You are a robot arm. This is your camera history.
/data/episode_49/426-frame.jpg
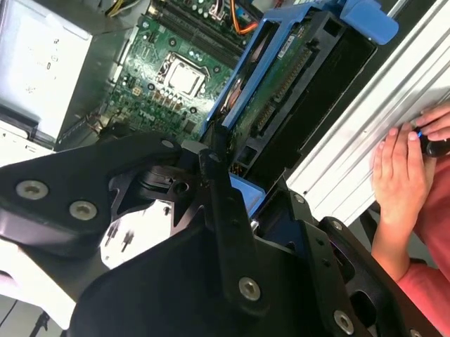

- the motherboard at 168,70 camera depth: 0.423 m
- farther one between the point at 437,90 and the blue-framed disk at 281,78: The point at 437,90
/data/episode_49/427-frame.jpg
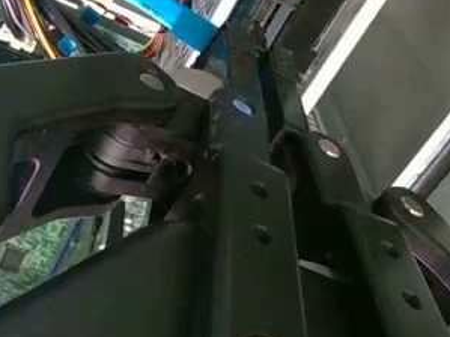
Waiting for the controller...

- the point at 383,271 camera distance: 0.092 m
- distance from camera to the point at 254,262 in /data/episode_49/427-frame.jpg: 0.081 m
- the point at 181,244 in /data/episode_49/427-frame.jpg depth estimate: 0.088 m
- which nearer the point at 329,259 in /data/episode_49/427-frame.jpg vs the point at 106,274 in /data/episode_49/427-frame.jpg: The point at 106,274 in /data/episode_49/427-frame.jpg
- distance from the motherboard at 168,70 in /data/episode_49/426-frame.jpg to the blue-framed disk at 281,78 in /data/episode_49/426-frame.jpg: 0.343 m
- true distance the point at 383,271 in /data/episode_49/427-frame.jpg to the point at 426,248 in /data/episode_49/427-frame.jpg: 0.027 m
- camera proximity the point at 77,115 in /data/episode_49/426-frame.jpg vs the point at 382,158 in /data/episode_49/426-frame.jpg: The point at 77,115 in /data/episode_49/426-frame.jpg
